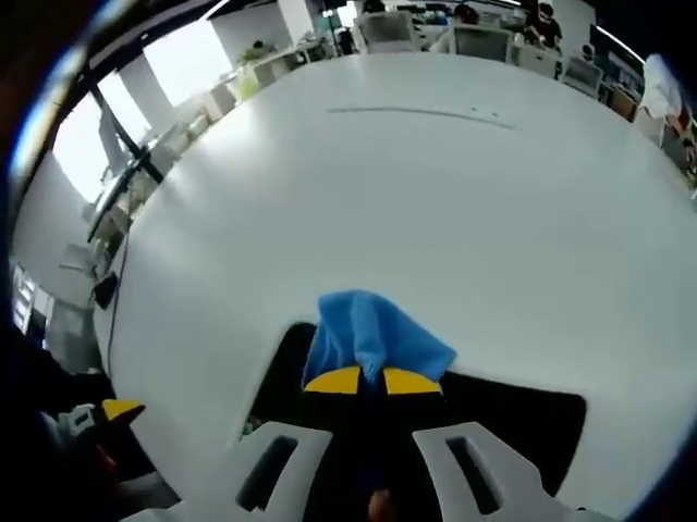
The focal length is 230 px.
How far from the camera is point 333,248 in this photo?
18.4 cm

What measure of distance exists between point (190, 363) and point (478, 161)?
0.354 m

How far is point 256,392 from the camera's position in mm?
135

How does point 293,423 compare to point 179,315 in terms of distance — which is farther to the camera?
point 179,315

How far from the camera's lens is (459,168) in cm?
20.3

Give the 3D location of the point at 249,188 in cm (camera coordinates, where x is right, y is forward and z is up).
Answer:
(-14.0, 25.4, 9.9)

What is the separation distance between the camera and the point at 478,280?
5.84 inches

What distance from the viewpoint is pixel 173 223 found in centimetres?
27.3

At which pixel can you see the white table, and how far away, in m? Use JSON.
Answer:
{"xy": [414, 185], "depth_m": 0.201}

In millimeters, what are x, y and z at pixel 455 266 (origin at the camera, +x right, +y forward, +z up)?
(68, 157, 0)

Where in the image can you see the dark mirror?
[512,420]

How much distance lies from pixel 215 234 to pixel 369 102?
1.025 feet

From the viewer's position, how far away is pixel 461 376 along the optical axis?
0.384ft

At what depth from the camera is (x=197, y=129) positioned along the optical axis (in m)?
2.856

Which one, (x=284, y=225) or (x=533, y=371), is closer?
(x=533, y=371)

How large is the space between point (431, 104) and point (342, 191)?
231 millimetres

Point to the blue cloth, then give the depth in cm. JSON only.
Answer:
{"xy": [376, 333], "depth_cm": 11.7}

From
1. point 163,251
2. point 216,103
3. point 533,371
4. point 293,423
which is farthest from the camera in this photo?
point 216,103

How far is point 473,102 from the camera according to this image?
27.5 centimetres

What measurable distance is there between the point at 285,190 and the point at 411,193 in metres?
0.134
